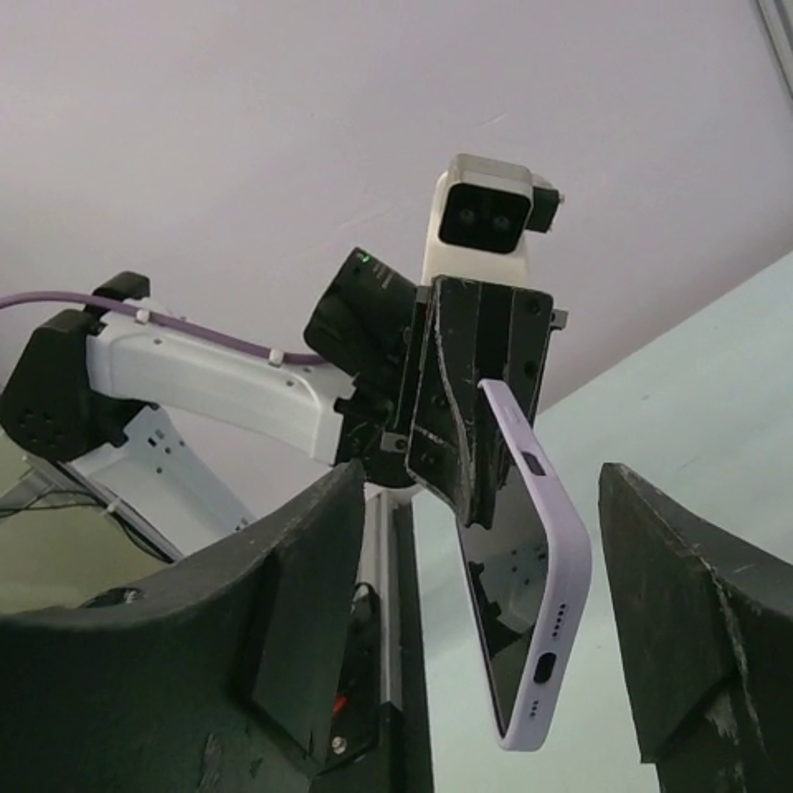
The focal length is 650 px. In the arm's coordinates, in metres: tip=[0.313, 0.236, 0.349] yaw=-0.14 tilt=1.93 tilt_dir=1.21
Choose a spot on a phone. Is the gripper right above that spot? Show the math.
Phone: at (529, 562)
Where the gripper would land: (559, 584)
Gap right in the image: about -0.011 m
Gap up in the image: about 0.019 m
Image right, in the arm's axes = (cos(yaw), sin(yaw)) = (cos(-0.14), sin(-0.14)) = (0.990, -0.140)
Image up, in the arm's axes = (-sin(yaw), cos(yaw)) = (0.140, 0.990)
Move = gap right * image right + gap up * image up = -0.011 * (0.990, -0.140) + 0.019 * (0.140, 0.990) = (-0.008, 0.020) m
Goal = tip + move = (0.313, 0.236) + (-0.008, 0.020) = (0.305, 0.256) m
Length of the move = sqrt((-0.008)^2 + 0.020^2) = 0.022 m
Lined up (within 0.02 m)? 0.022 >= 0.02, so no
